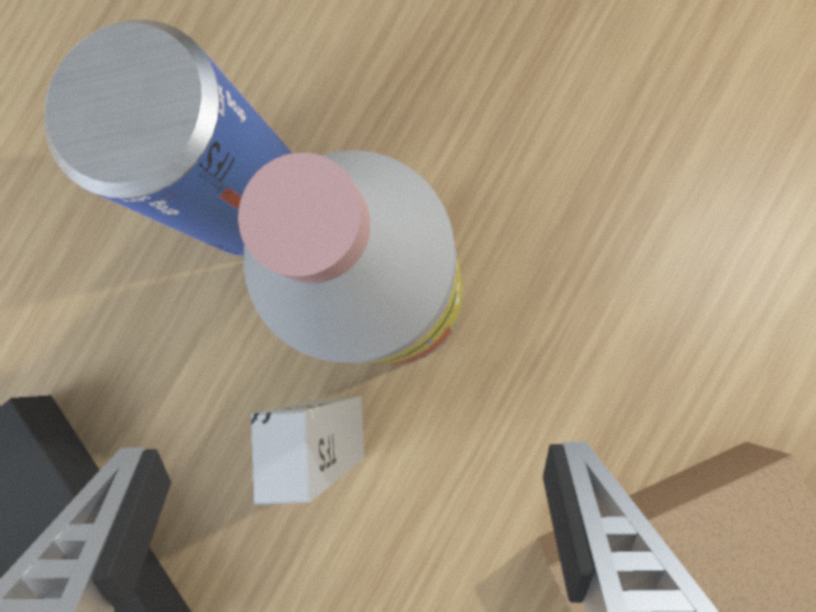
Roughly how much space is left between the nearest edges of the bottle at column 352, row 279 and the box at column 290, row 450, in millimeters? Approximately 20 mm
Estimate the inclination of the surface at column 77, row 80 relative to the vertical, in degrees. Approximately 90 deg
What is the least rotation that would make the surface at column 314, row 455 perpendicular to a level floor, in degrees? Approximately 0 deg
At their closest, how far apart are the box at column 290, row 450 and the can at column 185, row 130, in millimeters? Approximately 83 mm
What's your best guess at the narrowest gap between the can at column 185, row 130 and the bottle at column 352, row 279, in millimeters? Approximately 30 mm
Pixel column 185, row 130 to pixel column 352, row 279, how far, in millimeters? Approximately 92 mm
